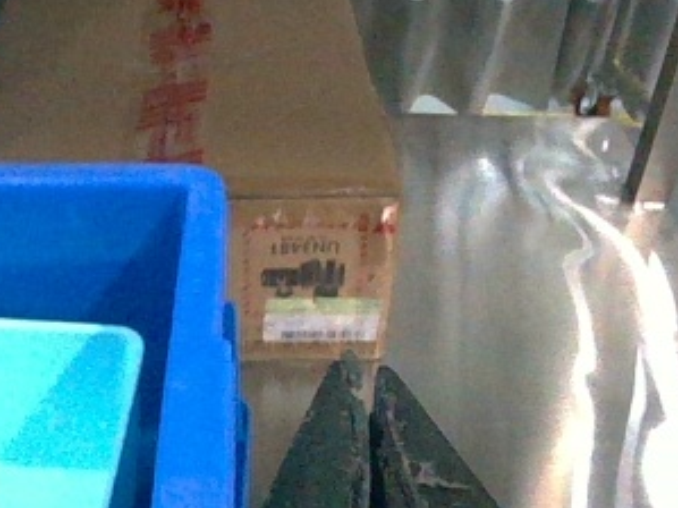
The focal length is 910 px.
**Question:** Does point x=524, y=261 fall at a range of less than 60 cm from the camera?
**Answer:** no

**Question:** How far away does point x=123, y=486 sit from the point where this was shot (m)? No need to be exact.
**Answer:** Point x=123, y=486 sits about 0.38 m away.

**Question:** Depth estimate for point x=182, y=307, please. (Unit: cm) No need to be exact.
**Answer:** Roughly 36 cm from the viewpoint.

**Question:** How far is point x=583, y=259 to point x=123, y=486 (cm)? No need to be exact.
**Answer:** Roughly 66 cm.

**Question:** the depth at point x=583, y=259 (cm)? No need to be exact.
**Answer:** About 94 cm.

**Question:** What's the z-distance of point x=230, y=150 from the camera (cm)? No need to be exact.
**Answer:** I'd say 75 cm.

